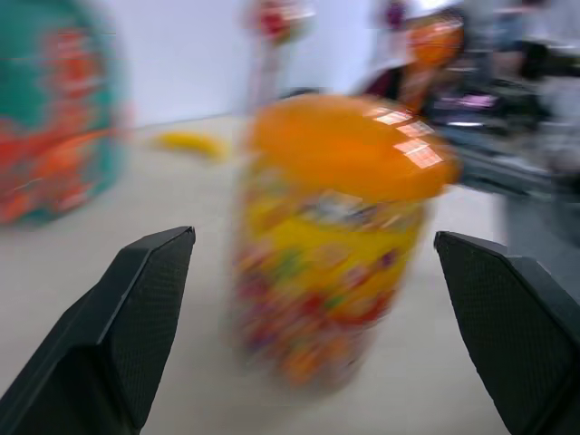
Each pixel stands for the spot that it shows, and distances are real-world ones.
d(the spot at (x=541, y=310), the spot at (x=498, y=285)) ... 12 mm
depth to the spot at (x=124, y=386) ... 62 mm
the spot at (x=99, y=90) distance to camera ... 389 mm
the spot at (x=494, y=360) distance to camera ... 75 mm
